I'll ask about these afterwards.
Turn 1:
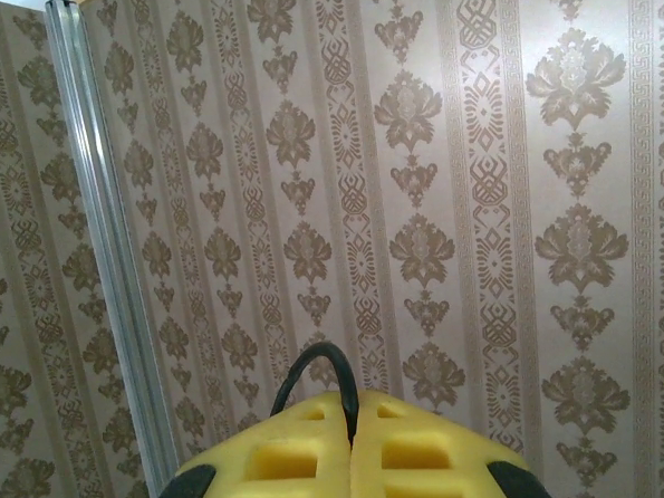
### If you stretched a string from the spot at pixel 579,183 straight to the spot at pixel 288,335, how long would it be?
Approximately 36.9 cm

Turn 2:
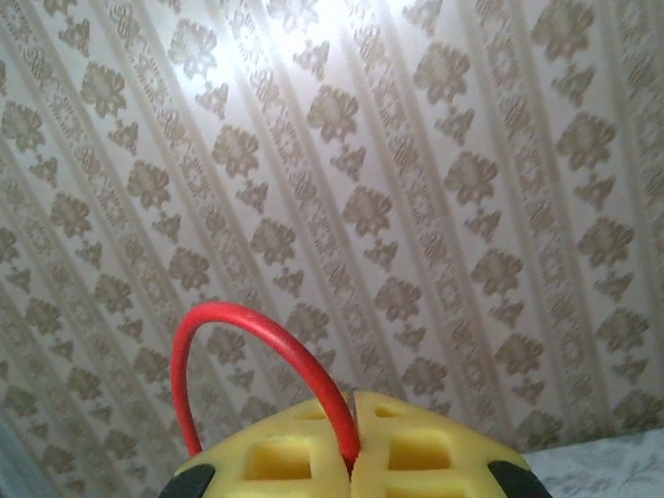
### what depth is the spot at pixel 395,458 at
Approximately 7.0 cm

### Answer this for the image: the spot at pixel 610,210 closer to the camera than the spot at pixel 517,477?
No

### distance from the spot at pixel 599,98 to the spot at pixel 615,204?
Approximately 13.3 cm

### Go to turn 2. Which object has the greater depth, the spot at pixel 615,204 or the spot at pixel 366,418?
The spot at pixel 615,204

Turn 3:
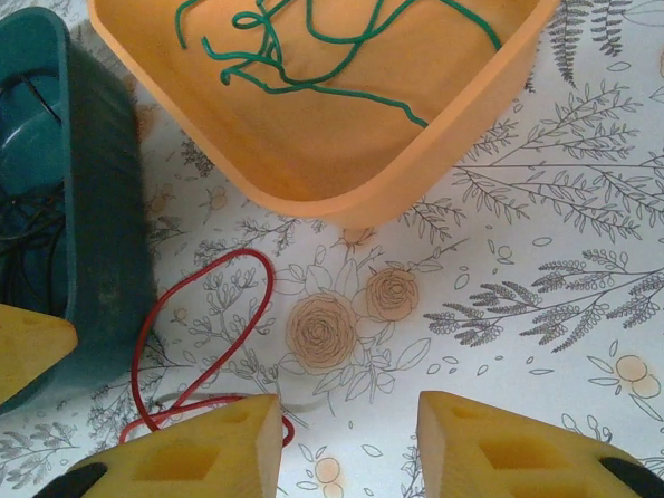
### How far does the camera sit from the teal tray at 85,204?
Approximately 23.0 cm

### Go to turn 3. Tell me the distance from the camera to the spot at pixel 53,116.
Approximately 33.8 cm

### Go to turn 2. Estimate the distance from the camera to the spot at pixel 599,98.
Approximately 49.9 cm

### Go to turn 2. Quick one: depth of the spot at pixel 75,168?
Approximately 63.0 cm

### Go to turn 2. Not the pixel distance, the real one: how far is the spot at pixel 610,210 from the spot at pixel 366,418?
Approximately 58.2 cm

